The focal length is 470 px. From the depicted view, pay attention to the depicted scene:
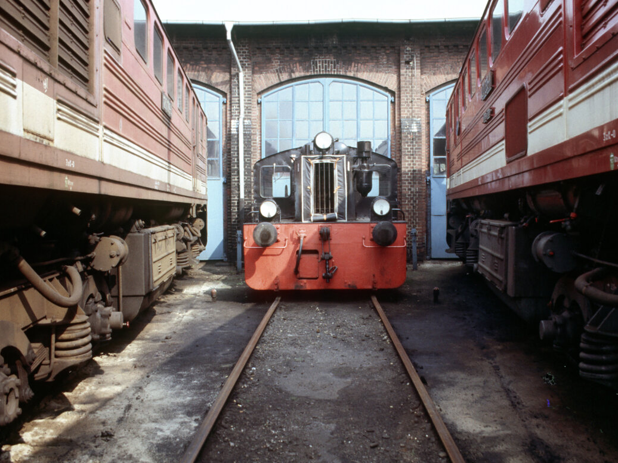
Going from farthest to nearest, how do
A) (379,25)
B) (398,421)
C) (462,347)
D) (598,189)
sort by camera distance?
1. (379,25)
2. (462,347)
3. (398,421)
4. (598,189)

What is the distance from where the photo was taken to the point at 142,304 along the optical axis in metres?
4.96

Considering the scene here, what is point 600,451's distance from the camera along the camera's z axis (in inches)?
97.7

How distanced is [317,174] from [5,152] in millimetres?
5675

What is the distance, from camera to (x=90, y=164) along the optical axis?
118 inches

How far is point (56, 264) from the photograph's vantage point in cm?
344

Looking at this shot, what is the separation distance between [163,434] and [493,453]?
6.17 feet

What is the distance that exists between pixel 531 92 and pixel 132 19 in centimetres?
348

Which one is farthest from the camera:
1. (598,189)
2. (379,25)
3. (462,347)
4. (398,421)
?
(379,25)

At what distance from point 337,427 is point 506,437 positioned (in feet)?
3.24

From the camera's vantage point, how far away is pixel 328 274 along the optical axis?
6.53m

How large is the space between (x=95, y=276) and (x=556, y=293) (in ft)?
12.6

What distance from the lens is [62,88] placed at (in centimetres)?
268

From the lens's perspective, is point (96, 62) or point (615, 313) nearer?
point (615, 313)

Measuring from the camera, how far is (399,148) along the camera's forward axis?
37.8 feet

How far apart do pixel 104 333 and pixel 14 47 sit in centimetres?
248

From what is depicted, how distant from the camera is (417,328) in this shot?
17.2ft

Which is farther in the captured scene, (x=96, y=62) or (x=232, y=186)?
(x=232, y=186)

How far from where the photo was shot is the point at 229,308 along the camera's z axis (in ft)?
21.4

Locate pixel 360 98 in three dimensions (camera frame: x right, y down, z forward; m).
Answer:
(1.27, -3.30, 11.65)

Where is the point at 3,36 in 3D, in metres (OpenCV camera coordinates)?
(-1.27, -0.82, 2.01)

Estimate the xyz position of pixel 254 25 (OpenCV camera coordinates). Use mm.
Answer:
(-1304, -4950, 11345)

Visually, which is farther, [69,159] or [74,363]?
[74,363]
